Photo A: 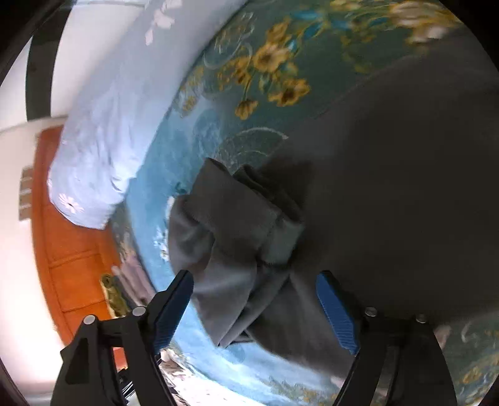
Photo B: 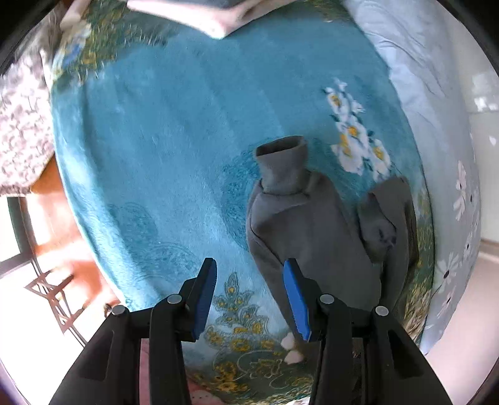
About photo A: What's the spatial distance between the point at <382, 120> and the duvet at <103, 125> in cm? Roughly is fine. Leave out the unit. 56
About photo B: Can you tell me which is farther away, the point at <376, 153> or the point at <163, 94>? point at <376, 153>
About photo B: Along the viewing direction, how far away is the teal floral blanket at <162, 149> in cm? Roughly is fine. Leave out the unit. 23
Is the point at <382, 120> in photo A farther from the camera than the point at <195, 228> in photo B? nope
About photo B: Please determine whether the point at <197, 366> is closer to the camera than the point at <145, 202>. nope
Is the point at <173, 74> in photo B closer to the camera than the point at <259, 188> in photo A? nope
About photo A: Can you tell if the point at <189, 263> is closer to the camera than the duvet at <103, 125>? yep
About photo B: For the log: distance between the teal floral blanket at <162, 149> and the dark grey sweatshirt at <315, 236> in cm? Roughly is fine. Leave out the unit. 24
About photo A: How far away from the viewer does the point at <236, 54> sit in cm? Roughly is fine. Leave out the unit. 18
